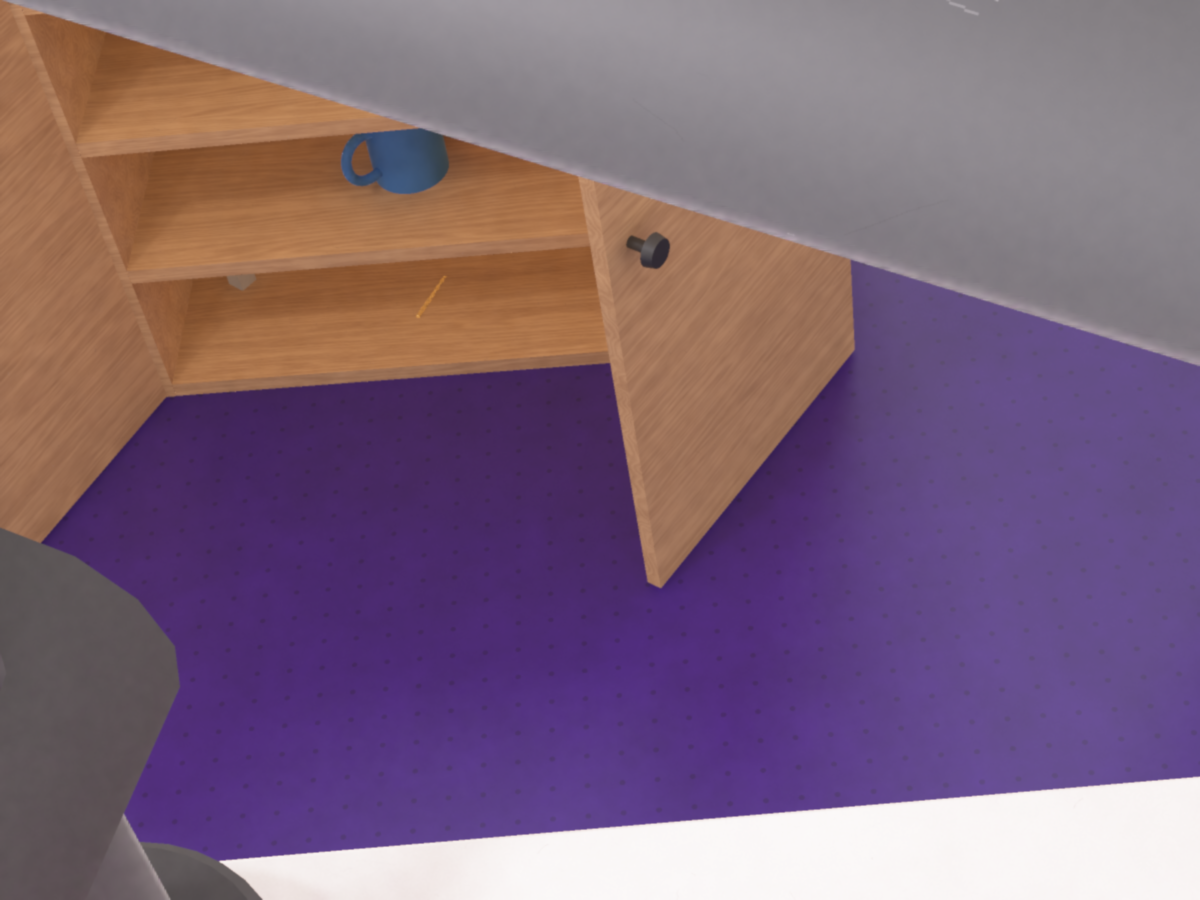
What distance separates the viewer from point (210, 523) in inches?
77.86

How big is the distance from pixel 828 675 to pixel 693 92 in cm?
155.9

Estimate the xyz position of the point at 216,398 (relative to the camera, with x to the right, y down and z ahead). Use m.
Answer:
(-0.378, -0.051, 2.085)

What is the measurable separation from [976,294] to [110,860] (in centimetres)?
35.9

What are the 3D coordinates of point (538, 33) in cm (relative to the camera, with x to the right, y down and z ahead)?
(-0.7, -4.9, 24.9)

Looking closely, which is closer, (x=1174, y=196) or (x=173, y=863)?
(x=1174, y=196)

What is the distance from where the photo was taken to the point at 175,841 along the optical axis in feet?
5.74

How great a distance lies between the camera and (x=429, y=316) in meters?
2.10

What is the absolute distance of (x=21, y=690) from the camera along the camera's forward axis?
1.681ft

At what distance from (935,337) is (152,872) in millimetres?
1506

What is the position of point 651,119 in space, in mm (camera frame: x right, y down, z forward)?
(6, -39, 253)

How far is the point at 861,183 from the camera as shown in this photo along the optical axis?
25.1cm

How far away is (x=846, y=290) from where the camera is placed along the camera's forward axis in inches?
76.80

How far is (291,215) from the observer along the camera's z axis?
1991 mm

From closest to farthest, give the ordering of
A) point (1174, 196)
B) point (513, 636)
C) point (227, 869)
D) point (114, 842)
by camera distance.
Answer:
point (1174, 196)
point (114, 842)
point (227, 869)
point (513, 636)

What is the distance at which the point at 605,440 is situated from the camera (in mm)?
1986

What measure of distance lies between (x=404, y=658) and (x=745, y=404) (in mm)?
372

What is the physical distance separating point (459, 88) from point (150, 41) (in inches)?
1.89

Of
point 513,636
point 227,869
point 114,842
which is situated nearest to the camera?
point 114,842

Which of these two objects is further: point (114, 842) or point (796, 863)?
point (796, 863)

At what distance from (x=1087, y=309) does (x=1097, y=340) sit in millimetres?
1783

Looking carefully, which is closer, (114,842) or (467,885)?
(114,842)

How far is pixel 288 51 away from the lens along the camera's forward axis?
0.26 metres
